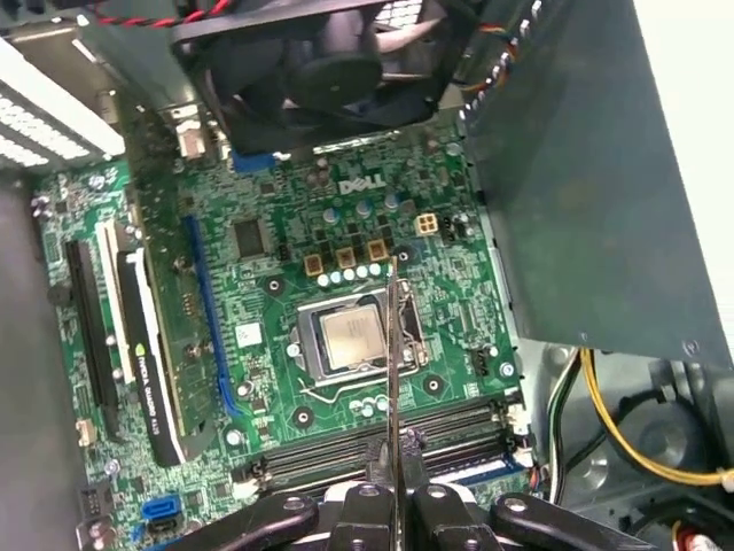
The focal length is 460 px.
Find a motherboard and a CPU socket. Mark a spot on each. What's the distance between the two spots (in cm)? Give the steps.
Motherboard: pixel (218, 295), depth ≈ 25.5 cm
CPU socket: pixel (340, 332), depth ≈ 25.1 cm
Gap in the image plane ≈ 7.1 cm
Depth gap = 25.5 - 25.1 = 0.4 cm
Total distance = √(gap in the image plane² + depth gap²) = √(7.1² + 0.4²) = 7.1 cm
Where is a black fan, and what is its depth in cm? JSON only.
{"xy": [291, 74], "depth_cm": 15.8}
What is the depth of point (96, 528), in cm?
23.0
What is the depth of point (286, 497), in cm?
10.1
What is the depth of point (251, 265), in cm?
25.7
